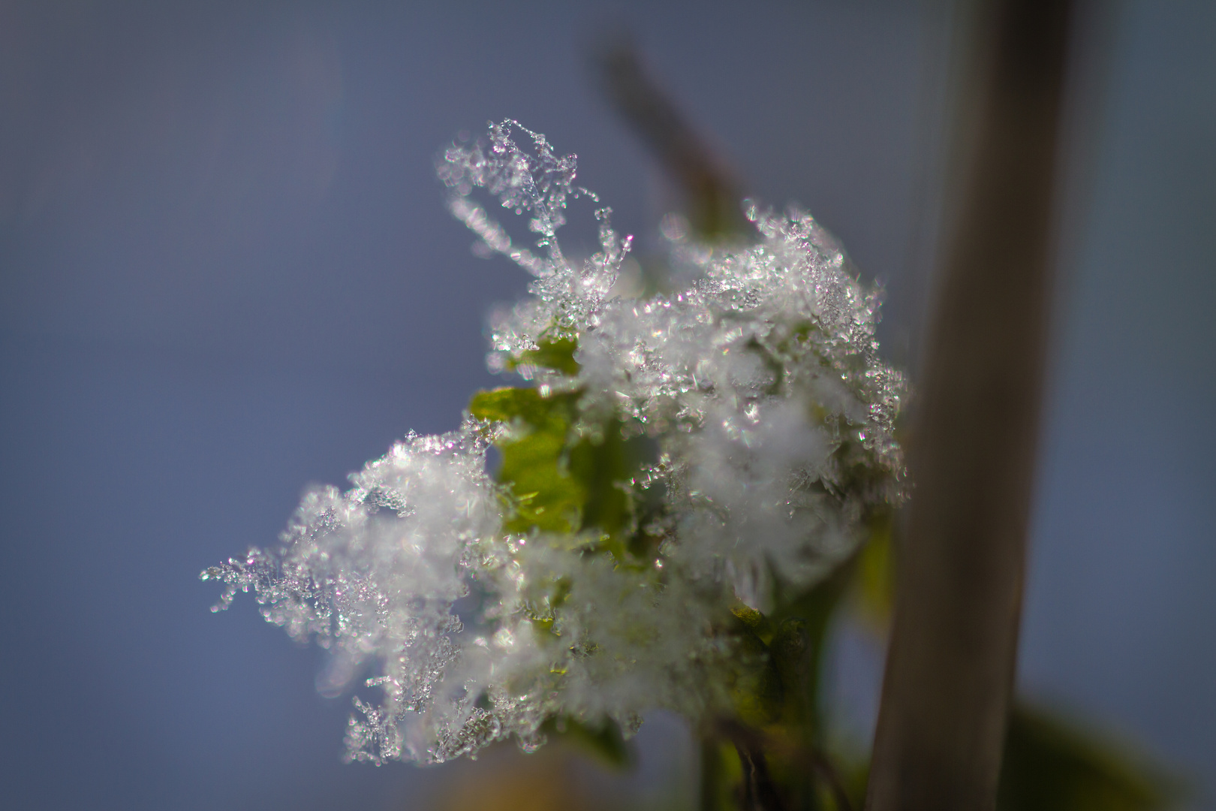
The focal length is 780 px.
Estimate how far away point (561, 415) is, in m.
0.027
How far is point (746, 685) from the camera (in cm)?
2.5
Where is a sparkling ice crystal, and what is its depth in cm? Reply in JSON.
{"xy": [698, 496], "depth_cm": 2.5}
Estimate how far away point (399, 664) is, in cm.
2.7
